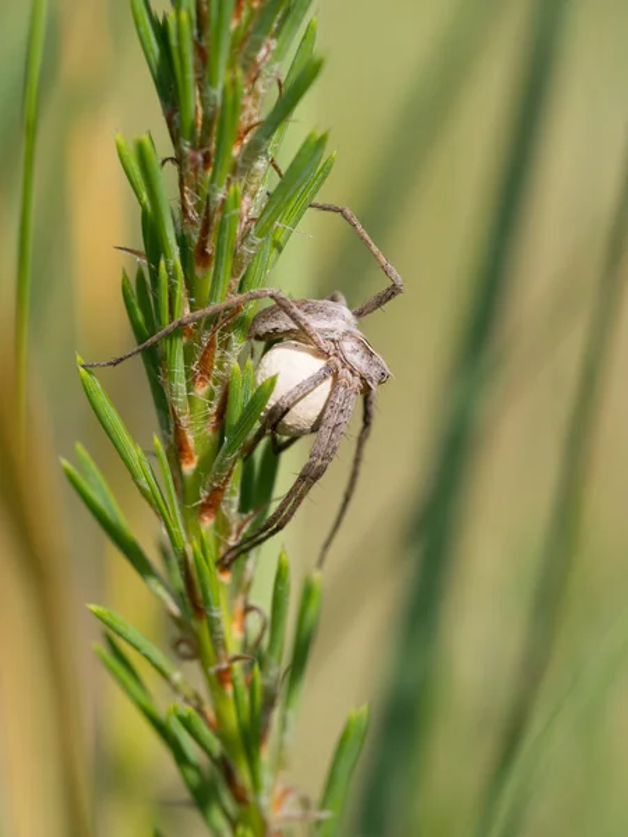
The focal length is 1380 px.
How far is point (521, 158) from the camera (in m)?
0.126
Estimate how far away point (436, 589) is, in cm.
11.9
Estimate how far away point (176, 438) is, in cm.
10.2
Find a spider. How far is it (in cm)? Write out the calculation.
Position in the image: (307, 380)
Edges: (277, 533), (332, 204)
Span in pixels = √((332 − 277)² + (533 − 204)²) = 334 px
Actual span ≈ 2.8 cm
Distance from the camera = focal length × actual span ÷ span in pixels = 1380 × 2.8 ÷ 334 = 11.6 cm
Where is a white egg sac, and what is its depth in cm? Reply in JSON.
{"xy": [292, 375], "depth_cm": 11.6}
